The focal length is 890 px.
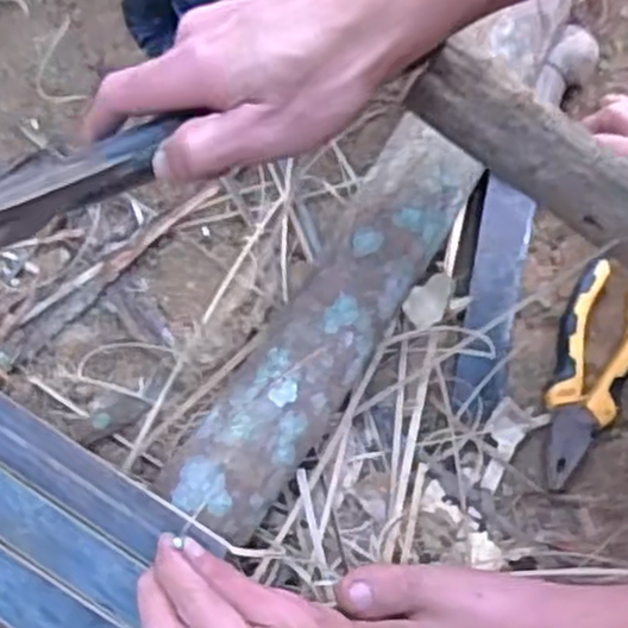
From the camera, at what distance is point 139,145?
0.416 meters

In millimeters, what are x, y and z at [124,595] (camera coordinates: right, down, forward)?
(-95, 141, 422)

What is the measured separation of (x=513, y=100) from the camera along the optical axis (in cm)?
50.1

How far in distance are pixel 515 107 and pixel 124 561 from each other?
30.8cm

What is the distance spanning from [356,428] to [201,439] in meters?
0.106

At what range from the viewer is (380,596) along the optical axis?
0.476 meters

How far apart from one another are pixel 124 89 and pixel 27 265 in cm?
19.0

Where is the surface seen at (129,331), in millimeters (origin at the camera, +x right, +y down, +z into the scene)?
(-117, 12, 556)

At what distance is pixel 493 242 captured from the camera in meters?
0.600

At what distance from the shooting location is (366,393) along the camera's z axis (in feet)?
1.831

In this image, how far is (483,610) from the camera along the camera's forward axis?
1.537 feet

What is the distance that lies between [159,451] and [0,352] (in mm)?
121

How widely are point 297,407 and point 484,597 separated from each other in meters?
0.145

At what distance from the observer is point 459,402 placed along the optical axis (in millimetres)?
548

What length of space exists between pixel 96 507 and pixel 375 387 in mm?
200

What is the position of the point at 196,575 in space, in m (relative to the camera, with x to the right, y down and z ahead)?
(-0.054, 0.120, 0.391)

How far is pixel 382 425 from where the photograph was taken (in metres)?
0.549

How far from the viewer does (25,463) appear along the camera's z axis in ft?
1.446
